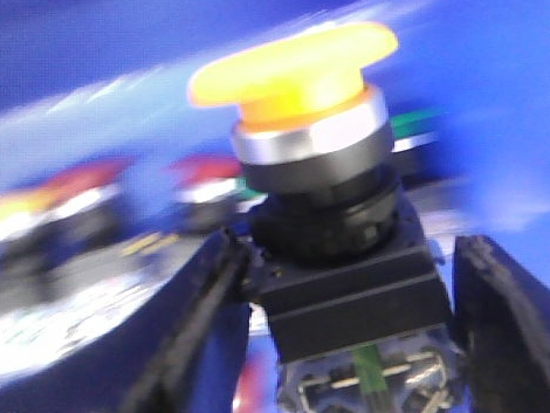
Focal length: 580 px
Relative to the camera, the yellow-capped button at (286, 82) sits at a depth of 95 millimeters.
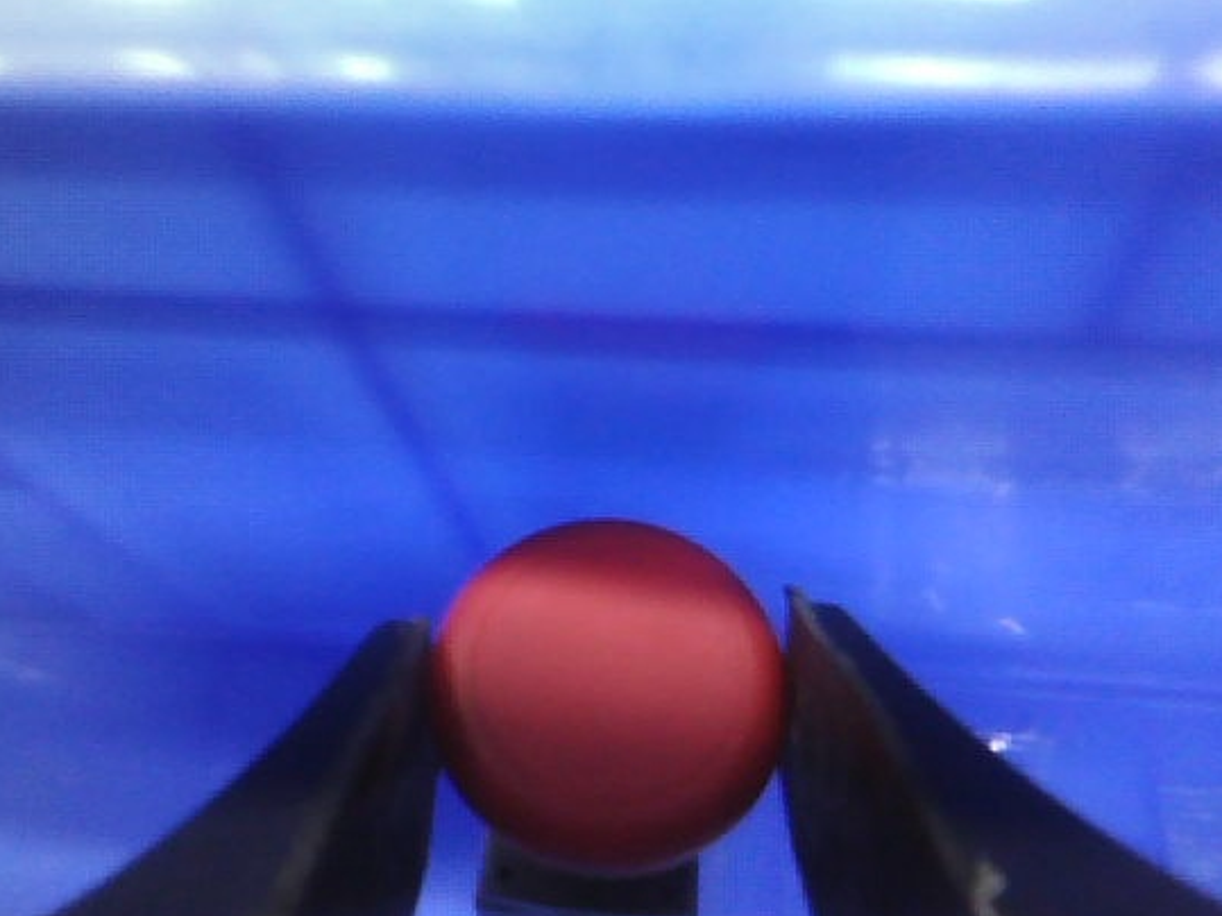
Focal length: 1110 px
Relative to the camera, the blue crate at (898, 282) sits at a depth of 92 millimeters.
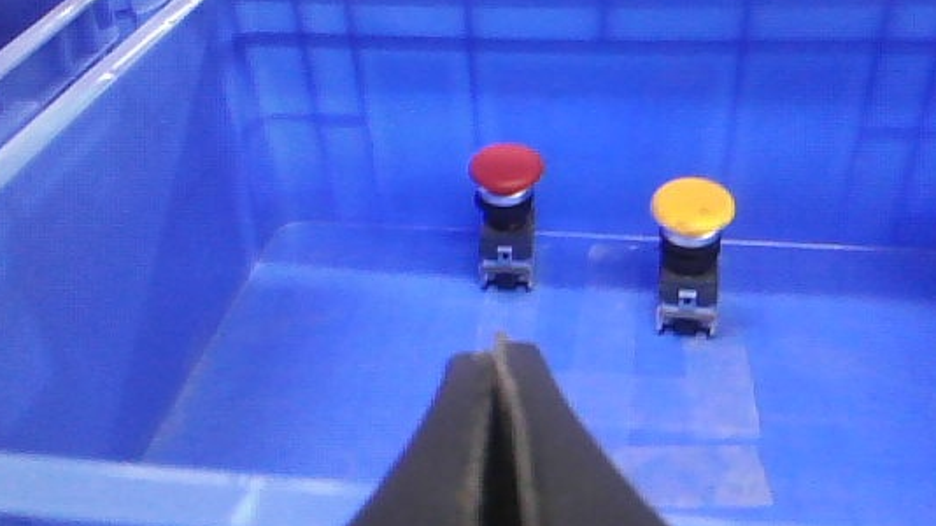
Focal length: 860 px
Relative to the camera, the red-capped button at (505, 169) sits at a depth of 418 millimeters.
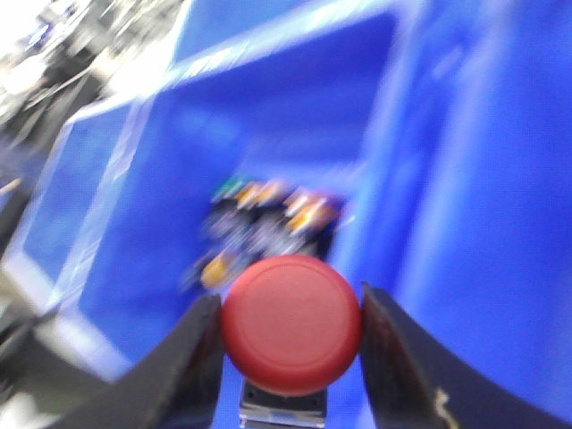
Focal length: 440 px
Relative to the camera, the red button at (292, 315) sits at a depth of 101 millimeters.
